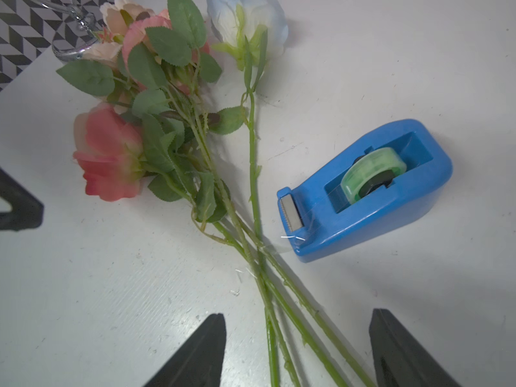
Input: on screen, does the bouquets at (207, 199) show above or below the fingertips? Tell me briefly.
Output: The bouquets at (207, 199) appears above the fingertips in the 2D image.
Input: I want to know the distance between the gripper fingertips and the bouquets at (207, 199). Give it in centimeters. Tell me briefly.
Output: 13.0 centimeters in a straight line.
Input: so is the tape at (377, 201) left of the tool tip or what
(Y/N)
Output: N.
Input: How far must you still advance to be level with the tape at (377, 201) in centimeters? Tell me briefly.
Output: 6.7 centimeters ahead.
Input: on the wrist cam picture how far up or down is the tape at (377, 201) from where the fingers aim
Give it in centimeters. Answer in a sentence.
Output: Offset is 2.1 centimeters up.
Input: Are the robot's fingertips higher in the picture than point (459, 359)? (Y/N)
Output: Y.
